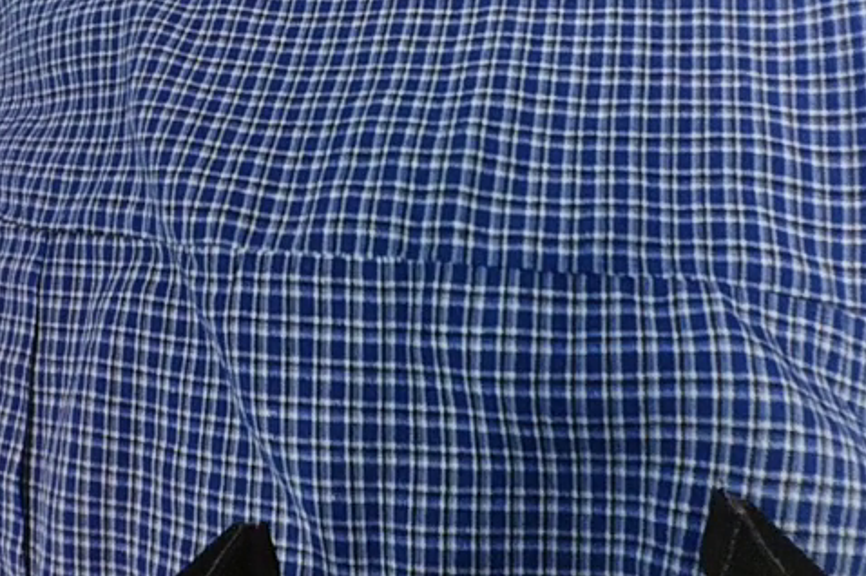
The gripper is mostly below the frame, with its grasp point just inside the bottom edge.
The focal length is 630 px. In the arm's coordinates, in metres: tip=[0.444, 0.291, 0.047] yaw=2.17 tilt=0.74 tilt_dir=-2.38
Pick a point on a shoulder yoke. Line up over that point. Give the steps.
Shoulder yoke: at (504, 174)
Going straight down, the gripper lands at: (495, 528)
Gap right in the image ≈ 0.003 m
Gap up in the image ≈ 0.077 m
Image right, in the arm's axes = (cos(yaw), sin(yaw)) = (cos(2.17), sin(2.17)) = (-0.564, 0.826)
Image up, in the arm's axes = (-sin(yaw), cos(yaw)) = (-0.826, -0.564)
Move = gap right × image right + gap up × image up = 0.003 × (-0.564, 0.826) + 0.077 × (-0.826, -0.564) = (-0.065, -0.041) m
New position = tip + move = (0.444, 0.291) + (-0.065, -0.041) = (0.379, 0.250) m
Distance to move = √((-0.065)² + (-0.041)²) = 0.077 m
Lined up to begin with (within 0.02 m)? 0.077 ≥ 0.02, so no
